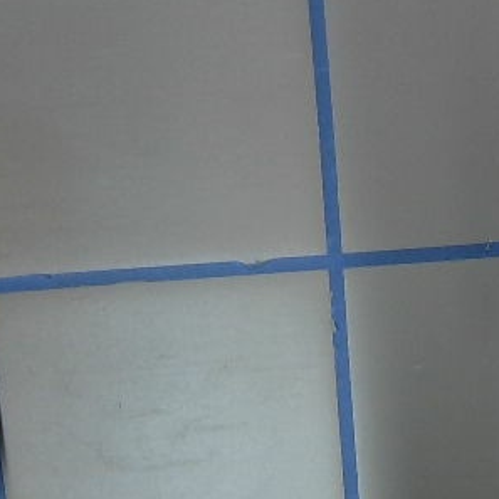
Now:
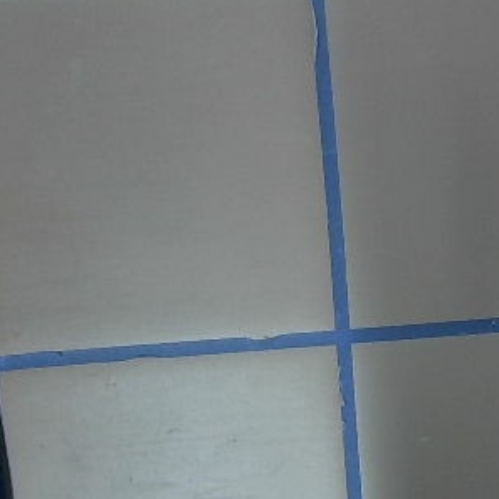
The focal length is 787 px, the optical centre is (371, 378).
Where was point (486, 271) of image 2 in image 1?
[480, 194]
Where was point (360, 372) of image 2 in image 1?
[352, 297]
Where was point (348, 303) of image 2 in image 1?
[340, 226]
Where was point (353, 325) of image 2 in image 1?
[345, 249]
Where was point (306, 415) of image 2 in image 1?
[297, 341]
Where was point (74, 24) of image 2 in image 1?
out of view
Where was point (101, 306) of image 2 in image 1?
[90, 228]
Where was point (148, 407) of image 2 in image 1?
[138, 332]
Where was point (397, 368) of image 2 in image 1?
[390, 294]
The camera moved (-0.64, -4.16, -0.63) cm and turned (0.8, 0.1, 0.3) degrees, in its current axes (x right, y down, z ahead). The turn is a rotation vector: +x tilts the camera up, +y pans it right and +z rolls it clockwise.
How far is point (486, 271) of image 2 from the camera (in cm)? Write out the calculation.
Same point in image 1: (480, 194)
Lens distortion: small
Corrected for the turn = (480, 194) rotated by (-0.8, -0.1, -0.3) degrees = (477, 205)
Disparity in y = 205 - 271 = -66 px
Pixels from centre = 205 - 378 = -173 px
Depth = (focal length * move down - pixels from centre * move ahead) / disparity = (787 * (-4.16) - (-173) * (-0.63)) / (-66) = (-3273.92 - 108.99) / (-66) = -3382.91 / (-66) = 51.3 cm
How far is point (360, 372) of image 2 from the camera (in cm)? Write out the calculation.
Same point in image 1: (352, 297)
Lens distortion: small
Corrected for the turn = (352, 297) rotated by (-0.8, -0.1, -0.3) degrees = (350, 308)
Disparity in y = 308 - 372 = -64 px
Pixels from centre = 308 - 378 = -70 px
Depth = (focal length * move down - pixels from centre * move ahead) / disparity = (787 * (-4.16) - (-70) * (-0.63)) / (-64) = (-3273.92 - 44.1) / (-64) = -3318.02 / (-64) = 51.8 cm
